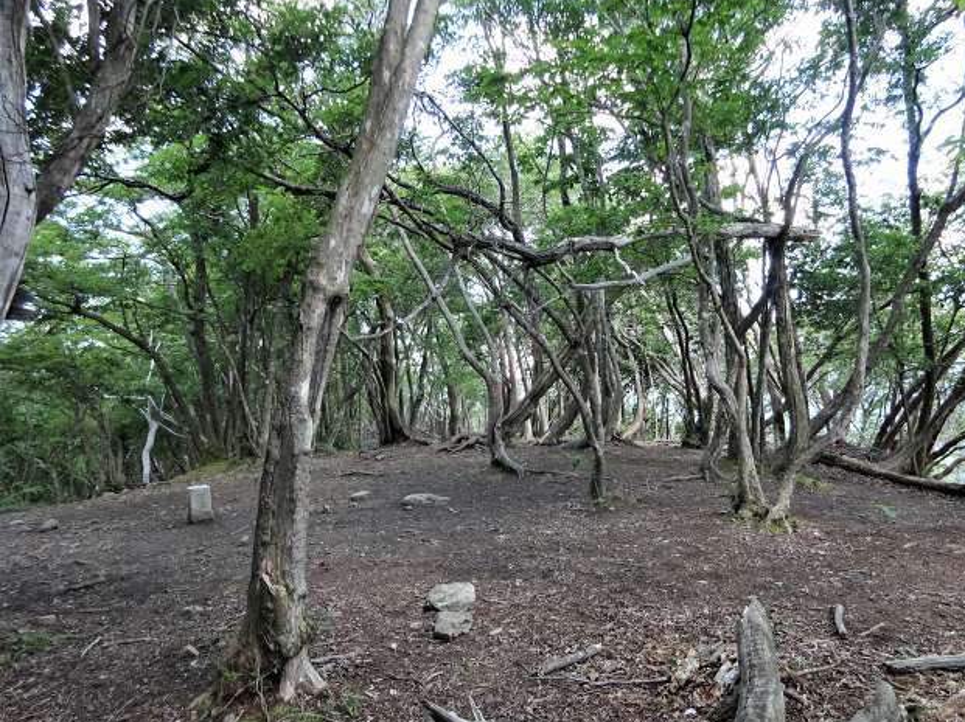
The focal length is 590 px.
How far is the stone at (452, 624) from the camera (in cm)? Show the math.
Edge pixels: (432, 624), (472, 624)
Real size ≈ 25.5 cm
Size in pixels = 472 − 432 = 40 px
Distance from the camera = focal length × real size / size in pixels = 590 × 25.5 / 40 = 376.1 cm
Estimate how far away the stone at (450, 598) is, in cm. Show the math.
Edge pixels: (425, 598), (476, 595)
Real size ≈ 36.7 cm
Size in pixels = √((476 − 425)² + (598 − 595)²) = 51 px
Distance from the camera = focal length × real size / size in pixels = 590 × 36.7 / 51 = 424.6 cm
